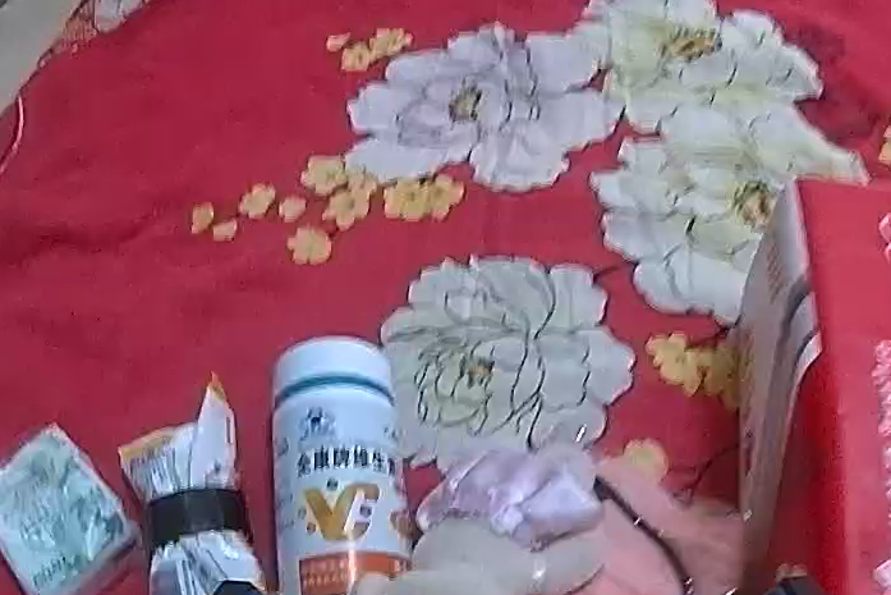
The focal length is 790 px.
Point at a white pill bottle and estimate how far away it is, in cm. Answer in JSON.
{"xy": [330, 499], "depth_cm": 26.0}
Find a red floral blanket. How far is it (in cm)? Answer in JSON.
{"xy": [275, 100], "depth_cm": 46.2}
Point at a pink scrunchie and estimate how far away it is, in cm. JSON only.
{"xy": [517, 488], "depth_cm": 25.4}
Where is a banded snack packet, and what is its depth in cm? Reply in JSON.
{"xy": [184, 511], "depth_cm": 27.5}
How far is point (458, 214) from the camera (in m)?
0.382
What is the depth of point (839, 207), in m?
0.252
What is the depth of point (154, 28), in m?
0.545
